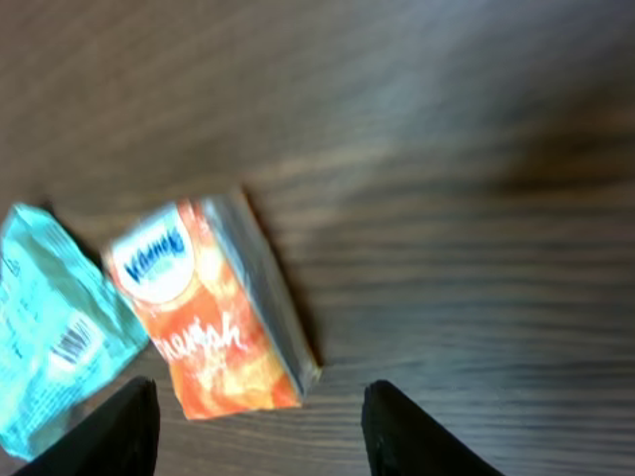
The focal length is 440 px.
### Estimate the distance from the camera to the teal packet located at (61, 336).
Around 18.6 cm.

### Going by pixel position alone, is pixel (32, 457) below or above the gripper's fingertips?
In the image, pixel (32, 457) is below the gripper's fingertips.

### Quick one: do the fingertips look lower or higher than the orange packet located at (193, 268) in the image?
The fingertips are lower in the image.

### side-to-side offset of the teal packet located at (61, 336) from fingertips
I'd say 8.8 cm left.

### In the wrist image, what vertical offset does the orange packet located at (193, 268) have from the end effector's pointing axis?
The orange packet located at (193, 268) is 0.5 cm up.

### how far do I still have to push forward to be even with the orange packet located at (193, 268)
5.2 cm ahead.

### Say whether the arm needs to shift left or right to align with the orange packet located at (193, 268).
Left, I think.

